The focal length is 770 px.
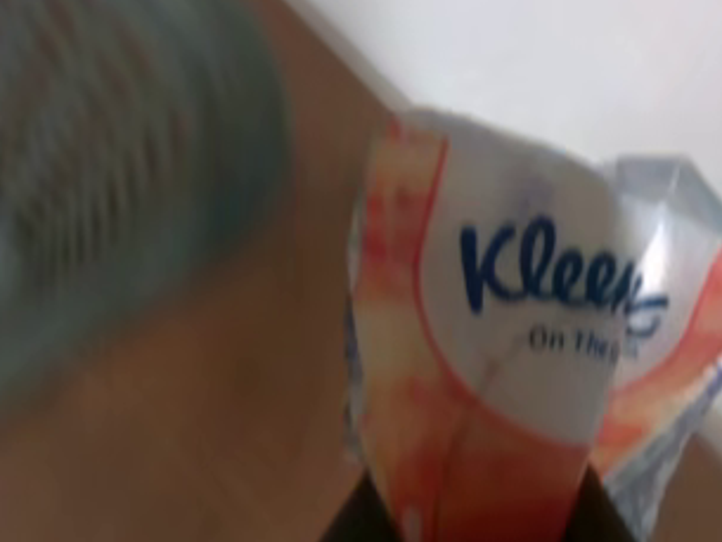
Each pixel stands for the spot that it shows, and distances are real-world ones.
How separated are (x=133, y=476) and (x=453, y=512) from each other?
42.7 cm

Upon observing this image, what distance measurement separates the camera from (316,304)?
55.3 cm

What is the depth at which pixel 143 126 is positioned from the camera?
0.537 metres

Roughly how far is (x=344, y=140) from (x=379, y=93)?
0.061m

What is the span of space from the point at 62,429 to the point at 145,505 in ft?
0.210

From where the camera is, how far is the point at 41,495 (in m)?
0.448

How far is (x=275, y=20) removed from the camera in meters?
0.613

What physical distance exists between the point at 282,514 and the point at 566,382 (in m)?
0.451

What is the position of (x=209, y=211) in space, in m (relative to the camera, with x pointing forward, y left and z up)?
(0.540, 0.101, 0.041)

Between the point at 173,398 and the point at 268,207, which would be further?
the point at 268,207

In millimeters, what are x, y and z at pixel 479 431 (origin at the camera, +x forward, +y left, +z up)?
(78, -12, -16)

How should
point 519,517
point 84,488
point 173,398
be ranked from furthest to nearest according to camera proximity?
point 173,398 → point 84,488 → point 519,517

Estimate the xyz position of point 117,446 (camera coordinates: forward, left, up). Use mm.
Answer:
(471, 139, -101)

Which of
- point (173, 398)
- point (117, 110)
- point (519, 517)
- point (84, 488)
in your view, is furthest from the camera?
point (117, 110)

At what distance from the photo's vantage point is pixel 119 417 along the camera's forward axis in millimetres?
476

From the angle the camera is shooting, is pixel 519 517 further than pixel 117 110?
No

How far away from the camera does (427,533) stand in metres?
0.078

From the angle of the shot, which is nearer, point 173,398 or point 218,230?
point 173,398

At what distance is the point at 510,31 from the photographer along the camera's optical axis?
54.7 cm

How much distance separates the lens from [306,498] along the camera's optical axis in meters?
0.510

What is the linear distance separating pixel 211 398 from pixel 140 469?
58 mm

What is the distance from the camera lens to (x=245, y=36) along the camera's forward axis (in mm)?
594

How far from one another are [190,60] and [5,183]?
0.156 meters
